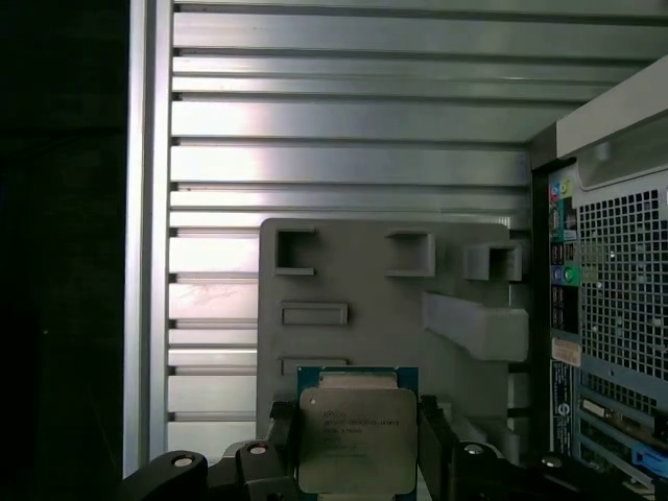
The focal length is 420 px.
Input: How much more depth does pixel <650, 104> have than the cpu at <355, 430>? Roughly is fine.
Output: 77 millimeters.
Input: Depth estimate for the gray plastic fixture at <365, 276>, please. Roughly is fine.
Output: 357 millimeters.
Input: How far apart, point to point, are the cpu at <355, 430> and pixel <650, 104>? Roughly is fine.
Output: 235 millimeters.
Input: Depth estimate for pixel <305, 283>, please. Roughly is fine.
Output: 355 millimeters.
Input: Estimate how far from the lens pixel <117, 168> is. Roughly is fine.
Output: 1182 millimeters.
Input: Identify whichever of pixel <620, 273> and pixel <334, 244> lies farther from the camera.
Output: Pixel <334, 244>.
Input: What's the z-distance of pixel <607, 57> from the camera? Roughly is fine.
Output: 376 millimeters.
Input: From this vantage point, how far off is pixel <461, 56>? Roughly is fine.
Output: 372 millimeters.
